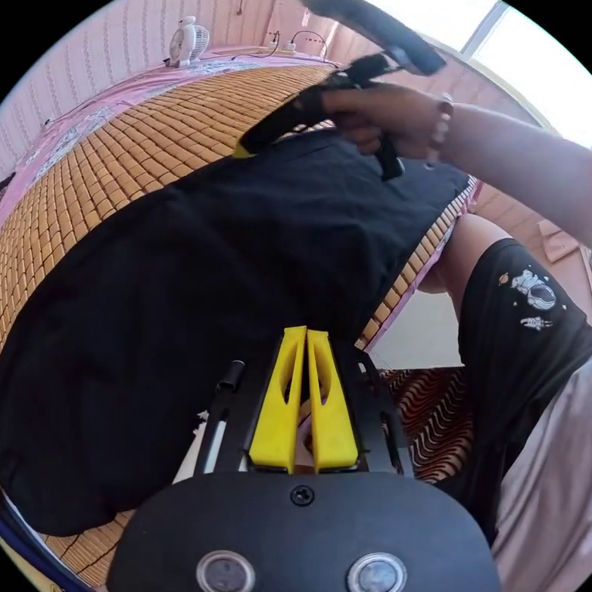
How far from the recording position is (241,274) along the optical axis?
205 mm

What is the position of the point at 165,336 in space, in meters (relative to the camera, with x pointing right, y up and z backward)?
(-0.120, -0.033, -0.172)

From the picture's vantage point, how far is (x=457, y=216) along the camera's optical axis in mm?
345

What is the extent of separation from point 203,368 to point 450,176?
59.2 centimetres

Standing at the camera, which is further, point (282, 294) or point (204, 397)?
point (282, 294)

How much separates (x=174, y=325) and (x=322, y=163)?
29.4 centimetres

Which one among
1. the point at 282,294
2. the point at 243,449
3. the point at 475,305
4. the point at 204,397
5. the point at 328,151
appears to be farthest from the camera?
the point at 328,151

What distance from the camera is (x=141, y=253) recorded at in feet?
0.650

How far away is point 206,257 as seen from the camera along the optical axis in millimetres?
206

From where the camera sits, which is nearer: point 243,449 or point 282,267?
point 243,449

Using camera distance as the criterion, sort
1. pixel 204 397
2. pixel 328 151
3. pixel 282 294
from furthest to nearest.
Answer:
pixel 328 151
pixel 282 294
pixel 204 397

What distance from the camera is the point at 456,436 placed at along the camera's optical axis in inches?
7.76

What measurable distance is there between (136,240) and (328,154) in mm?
297

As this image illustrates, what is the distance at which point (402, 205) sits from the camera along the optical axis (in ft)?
0.935

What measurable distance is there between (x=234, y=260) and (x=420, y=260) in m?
0.236

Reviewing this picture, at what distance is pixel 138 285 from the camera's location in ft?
0.606

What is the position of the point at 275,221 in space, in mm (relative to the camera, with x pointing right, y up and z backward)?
(-23, 84, -233)

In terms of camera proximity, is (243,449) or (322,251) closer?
(243,449)

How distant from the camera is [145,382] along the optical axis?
0.505ft

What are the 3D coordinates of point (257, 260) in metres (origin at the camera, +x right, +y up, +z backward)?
(-0.039, 0.036, -0.212)

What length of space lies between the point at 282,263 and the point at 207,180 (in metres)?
0.164

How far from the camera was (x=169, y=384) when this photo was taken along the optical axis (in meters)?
0.158

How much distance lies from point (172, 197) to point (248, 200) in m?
0.101
